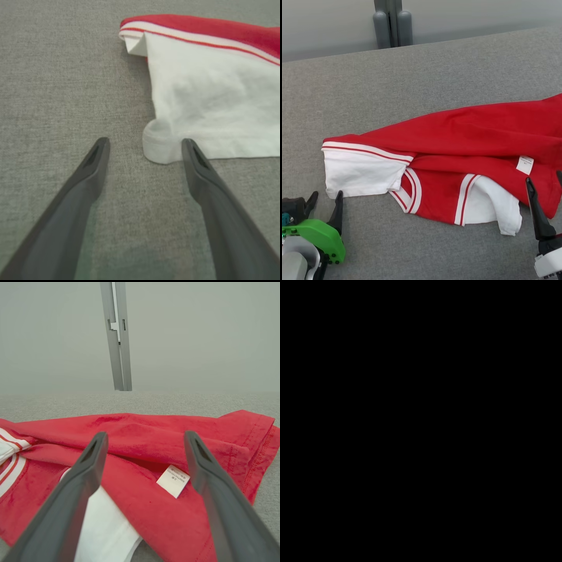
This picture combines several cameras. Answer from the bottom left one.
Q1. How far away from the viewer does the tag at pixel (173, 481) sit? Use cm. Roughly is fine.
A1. 20 centimeters from the camera.

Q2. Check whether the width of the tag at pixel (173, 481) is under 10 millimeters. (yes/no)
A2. No.

